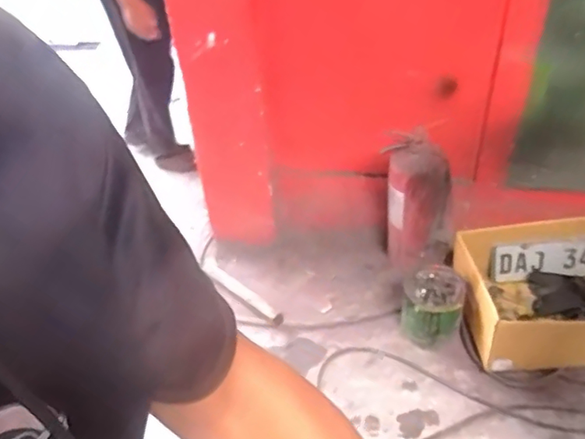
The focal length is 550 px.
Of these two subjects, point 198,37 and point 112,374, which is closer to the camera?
point 112,374

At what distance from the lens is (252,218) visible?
5.550 ft

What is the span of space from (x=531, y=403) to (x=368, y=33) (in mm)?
1022

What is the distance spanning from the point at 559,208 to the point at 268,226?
0.847m

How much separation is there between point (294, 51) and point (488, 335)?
0.879 m

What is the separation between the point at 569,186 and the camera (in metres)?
1.568

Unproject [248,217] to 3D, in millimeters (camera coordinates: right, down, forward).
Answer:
(-134, -7, 1690)

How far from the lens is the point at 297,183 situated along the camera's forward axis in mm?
1634

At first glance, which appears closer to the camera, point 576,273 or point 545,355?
point 545,355

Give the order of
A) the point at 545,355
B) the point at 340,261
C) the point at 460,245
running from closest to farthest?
the point at 545,355
the point at 460,245
the point at 340,261

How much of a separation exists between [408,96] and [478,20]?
266 mm

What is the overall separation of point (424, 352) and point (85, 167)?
138.0cm

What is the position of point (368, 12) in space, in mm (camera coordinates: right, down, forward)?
(194, -527, 1403)

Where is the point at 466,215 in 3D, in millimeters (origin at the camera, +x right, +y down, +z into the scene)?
(532, -12, 1681)

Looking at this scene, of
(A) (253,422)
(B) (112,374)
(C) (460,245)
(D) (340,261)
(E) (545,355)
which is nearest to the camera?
(B) (112,374)

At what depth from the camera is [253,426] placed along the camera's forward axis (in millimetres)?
361

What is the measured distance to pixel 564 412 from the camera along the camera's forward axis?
4.430 ft

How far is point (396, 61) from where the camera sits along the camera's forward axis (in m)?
1.495

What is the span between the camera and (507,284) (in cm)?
156.9

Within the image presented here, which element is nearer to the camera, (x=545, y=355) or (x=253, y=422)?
(x=253, y=422)

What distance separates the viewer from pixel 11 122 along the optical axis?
0.225 metres

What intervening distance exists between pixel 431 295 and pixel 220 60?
31.94 inches

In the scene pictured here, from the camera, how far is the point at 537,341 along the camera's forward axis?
1320mm
